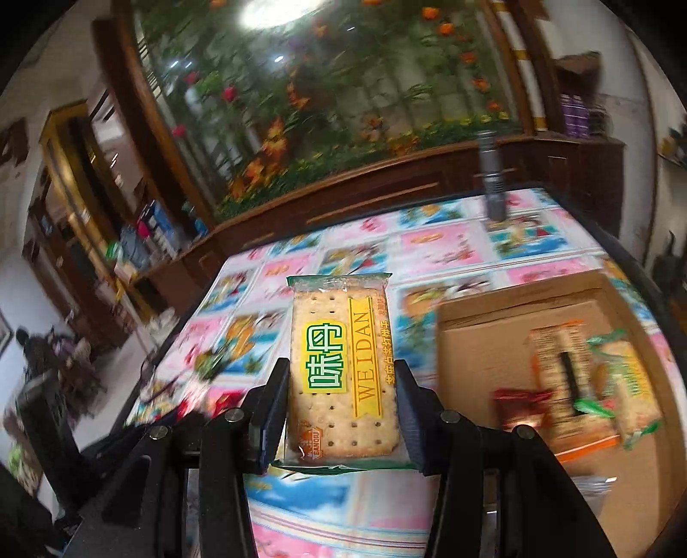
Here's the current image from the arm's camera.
Q: Not the pixel distance, the real one: how far is the cracker pack labelled WEIDAN at pixel (341, 369) from the cardboard tray at pixel (480, 318)?
A: About 0.192 m
Q: Which is closer to where the photo was taken from, the cardboard tray at pixel (480, 318) or the cracker pack labelled WEIDAN at pixel (341, 369)?
A: The cracker pack labelled WEIDAN
Q: Estimate the distance from the camera to the surface at (398, 395).
A: About 0.099 m
Q: Answer this for the image: the surface at (232, 250) closer to the camera than the surface at (329, 87)? Yes or no?
A: No
Q: In terms of depth, which comes first from the camera: the surface at (469, 333) or the surface at (229, 235)?
A: The surface at (469, 333)
Q: What distance is the surface at (350, 146) from the camera at?
A: About 1.121 m
